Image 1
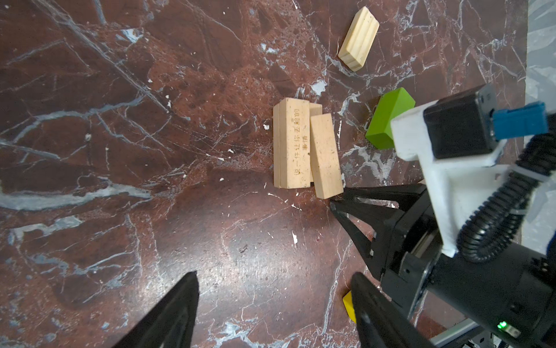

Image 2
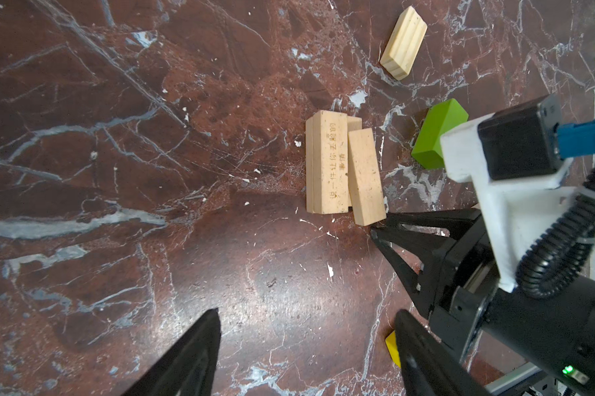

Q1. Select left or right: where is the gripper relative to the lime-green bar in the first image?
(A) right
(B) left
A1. B

